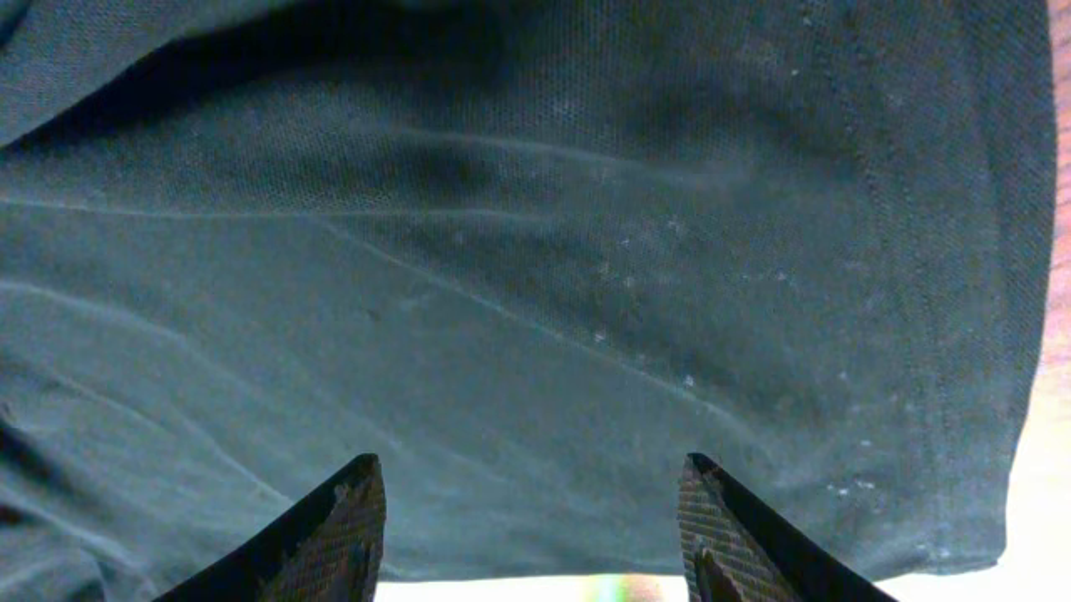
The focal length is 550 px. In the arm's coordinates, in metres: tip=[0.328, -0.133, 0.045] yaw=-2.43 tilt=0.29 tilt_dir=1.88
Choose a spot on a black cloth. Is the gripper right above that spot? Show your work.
Black cloth: at (532, 244)
Where the gripper would land: (558, 292)
Error right in the picture ≈ -0.007 m
Error up in the picture ≈ 0.014 m
Picture right, in the arm's axes = (cos(yaw), sin(yaw)) = (cos(-2.43), sin(-2.43)) = (-0.757, -0.653)
Picture up, in the arm's axes = (-sin(yaw), cos(yaw)) = (0.653, -0.757)
Move = error right × picture right + error up × picture up = -0.007 × (-0.757, -0.653) + 0.014 × (0.653, -0.757) = (0.014, -0.006) m
Target = tip + move = (0.328, -0.133) + (0.014, -0.006) = (0.342, -0.139) m
Distance to move = √(0.014² + (-0.006)²) = 0.015 m
Lined up (within 0.02 m)? 0.015 < 0.02, so yes
